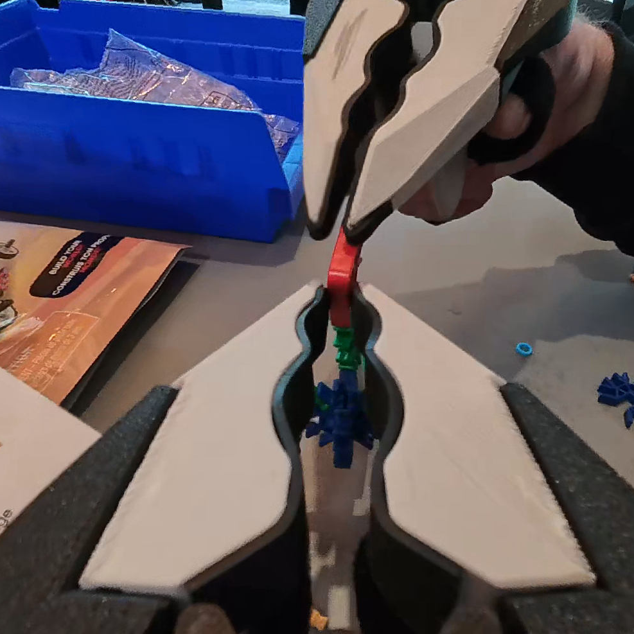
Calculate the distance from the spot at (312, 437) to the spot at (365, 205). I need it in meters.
0.159 m

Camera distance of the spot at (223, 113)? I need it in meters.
0.324 m

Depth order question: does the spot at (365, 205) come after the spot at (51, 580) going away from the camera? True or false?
true

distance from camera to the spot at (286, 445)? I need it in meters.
0.083 m

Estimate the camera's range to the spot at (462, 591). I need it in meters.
0.062 m

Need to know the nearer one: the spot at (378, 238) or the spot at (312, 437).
the spot at (312, 437)

